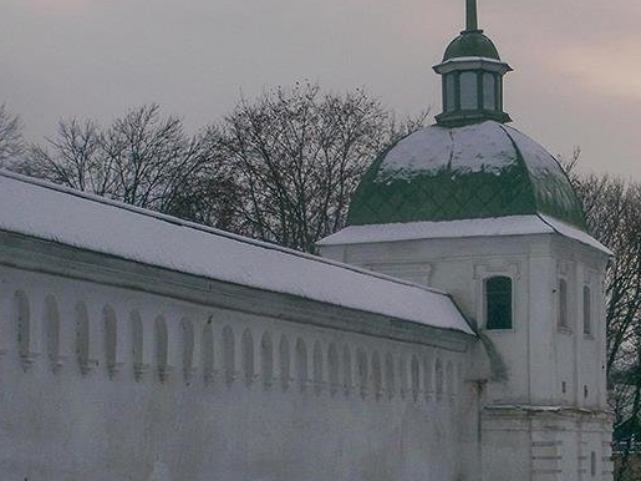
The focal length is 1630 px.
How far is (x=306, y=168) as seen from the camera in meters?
43.1

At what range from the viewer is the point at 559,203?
3167 cm

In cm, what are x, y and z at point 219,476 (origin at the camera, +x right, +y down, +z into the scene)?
(-124, 291, 2023)

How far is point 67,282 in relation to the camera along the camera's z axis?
57.6 feet

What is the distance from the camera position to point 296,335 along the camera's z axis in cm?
2253

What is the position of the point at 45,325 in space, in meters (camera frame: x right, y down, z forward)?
(-2.87, 0.89, 17.27)

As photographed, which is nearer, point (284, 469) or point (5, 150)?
point (284, 469)

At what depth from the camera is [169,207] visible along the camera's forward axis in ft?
139

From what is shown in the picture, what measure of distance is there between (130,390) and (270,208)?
24.2m

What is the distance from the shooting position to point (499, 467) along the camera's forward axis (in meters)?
29.3

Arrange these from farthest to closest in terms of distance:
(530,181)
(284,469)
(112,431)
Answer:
(530,181)
(284,469)
(112,431)

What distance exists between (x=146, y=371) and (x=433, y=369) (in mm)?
9680

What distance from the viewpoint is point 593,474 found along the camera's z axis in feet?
102

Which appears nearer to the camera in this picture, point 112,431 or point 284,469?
point 112,431

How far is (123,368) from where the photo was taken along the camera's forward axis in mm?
18484

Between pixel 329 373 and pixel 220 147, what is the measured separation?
68.3 feet

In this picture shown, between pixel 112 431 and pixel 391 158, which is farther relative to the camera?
pixel 391 158

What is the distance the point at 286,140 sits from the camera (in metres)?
43.4

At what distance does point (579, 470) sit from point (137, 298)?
552 inches

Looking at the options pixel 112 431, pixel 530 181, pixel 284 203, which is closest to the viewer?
pixel 112 431

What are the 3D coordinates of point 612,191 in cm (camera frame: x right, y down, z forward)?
(794, -134, 4403)

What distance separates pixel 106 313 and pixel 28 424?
1.88 metres

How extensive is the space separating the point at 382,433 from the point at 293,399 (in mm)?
3307
